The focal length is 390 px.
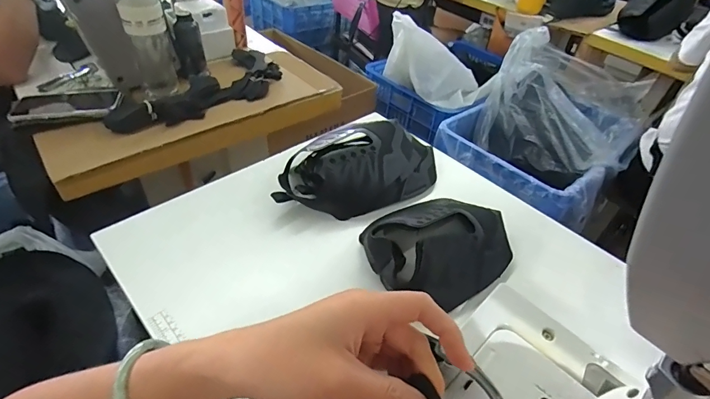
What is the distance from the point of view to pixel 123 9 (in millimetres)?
625

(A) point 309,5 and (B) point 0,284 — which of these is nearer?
(B) point 0,284

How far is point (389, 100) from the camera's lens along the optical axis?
1338 millimetres

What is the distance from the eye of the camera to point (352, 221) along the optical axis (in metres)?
0.563

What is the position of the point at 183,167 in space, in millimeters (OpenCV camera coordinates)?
(-350, -66, 790)

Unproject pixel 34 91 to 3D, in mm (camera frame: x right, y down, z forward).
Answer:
(-588, -198, 712)

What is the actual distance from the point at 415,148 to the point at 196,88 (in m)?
0.421

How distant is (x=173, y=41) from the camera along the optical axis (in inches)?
29.59

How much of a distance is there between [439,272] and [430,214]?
0.084 m

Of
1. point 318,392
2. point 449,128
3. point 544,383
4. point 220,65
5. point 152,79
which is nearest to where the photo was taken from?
point 318,392

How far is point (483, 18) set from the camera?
161.2 cm

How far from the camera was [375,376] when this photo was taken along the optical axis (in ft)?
0.671

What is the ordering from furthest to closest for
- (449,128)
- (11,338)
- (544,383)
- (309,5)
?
1. (309,5)
2. (449,128)
3. (11,338)
4. (544,383)

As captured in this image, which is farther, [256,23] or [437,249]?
[256,23]

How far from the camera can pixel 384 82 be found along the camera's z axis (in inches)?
53.06

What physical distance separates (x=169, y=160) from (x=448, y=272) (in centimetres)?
50.9

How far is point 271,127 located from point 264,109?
0.147 ft

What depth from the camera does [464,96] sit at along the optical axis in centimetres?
124.6

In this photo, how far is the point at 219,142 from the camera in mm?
724

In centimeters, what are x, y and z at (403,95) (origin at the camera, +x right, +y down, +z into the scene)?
(16.1, -34.7, 128.9)

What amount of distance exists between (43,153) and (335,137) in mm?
435

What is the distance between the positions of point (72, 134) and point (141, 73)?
167 millimetres
